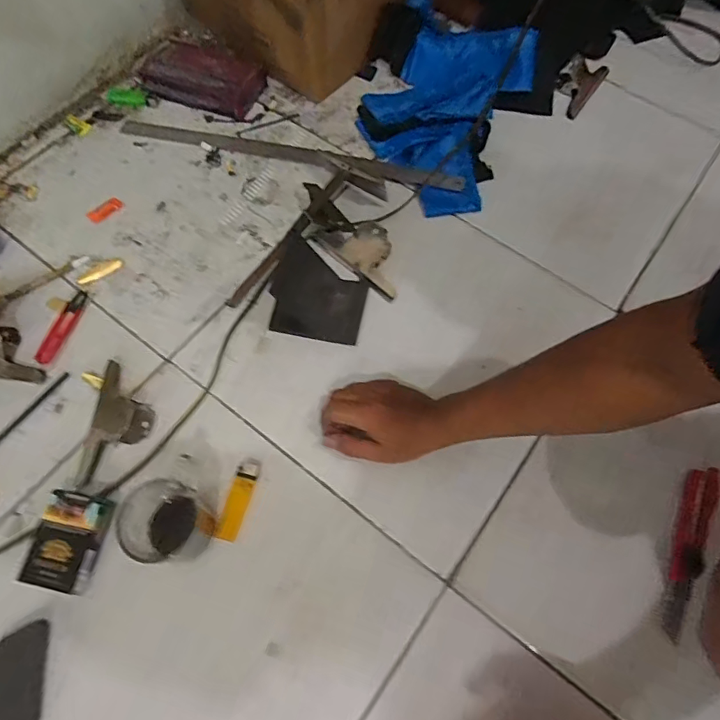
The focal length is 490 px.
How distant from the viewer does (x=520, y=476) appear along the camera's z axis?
53.5 centimetres

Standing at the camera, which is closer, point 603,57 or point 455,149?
point 455,149

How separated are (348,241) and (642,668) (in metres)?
0.56

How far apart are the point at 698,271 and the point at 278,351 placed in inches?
23.59

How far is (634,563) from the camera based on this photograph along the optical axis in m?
0.50

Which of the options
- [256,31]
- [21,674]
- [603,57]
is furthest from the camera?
[603,57]

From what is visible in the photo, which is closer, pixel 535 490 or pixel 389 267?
pixel 535 490

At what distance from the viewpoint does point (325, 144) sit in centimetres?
73.4

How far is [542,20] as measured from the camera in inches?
33.04

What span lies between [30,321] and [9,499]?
0.21 metres

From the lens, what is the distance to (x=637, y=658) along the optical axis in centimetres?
46.5

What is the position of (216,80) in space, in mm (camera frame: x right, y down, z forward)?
(-220, -429, 756)

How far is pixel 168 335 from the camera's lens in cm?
60.3

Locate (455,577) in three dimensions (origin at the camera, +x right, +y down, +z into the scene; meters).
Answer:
(0.097, 0.220, 0.500)

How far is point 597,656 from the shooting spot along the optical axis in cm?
47.0

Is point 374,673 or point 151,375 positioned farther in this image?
point 151,375

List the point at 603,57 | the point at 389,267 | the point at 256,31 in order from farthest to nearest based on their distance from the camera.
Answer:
the point at 603,57, the point at 256,31, the point at 389,267

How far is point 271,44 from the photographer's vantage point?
0.73 metres

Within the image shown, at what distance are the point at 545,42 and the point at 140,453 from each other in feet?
3.02

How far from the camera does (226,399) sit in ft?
1.88

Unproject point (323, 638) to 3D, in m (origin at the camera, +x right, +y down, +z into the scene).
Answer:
(-0.035, 0.269, 0.476)

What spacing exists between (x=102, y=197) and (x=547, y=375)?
63.2cm

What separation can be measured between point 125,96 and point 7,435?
0.54 meters
